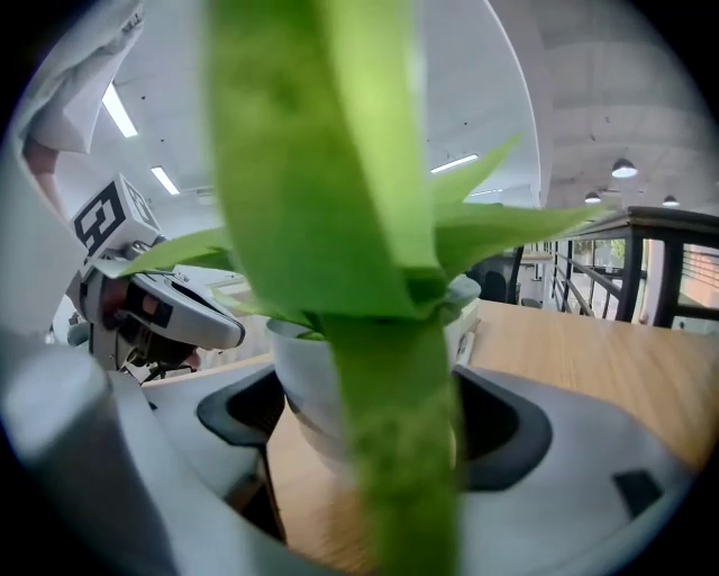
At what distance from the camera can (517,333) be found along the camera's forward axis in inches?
9.67

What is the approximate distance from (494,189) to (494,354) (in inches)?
208.03

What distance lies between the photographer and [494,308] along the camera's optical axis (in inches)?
14.59

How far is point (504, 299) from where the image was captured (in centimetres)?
85.2

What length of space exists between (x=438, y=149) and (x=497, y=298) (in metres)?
4.777

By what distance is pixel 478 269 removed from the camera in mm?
976

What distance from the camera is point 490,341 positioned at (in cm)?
24.7

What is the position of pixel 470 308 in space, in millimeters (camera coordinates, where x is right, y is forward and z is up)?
(197, 286, -47)

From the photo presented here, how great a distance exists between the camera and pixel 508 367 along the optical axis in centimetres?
17.7

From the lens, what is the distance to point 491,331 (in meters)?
0.276

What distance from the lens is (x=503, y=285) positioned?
86.0 cm

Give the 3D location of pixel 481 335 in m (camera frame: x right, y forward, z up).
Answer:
(0.214, 0.269, -0.096)

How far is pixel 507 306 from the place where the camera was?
14.67 inches

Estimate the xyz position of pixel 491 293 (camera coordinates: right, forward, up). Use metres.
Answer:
(0.790, 0.915, -0.058)
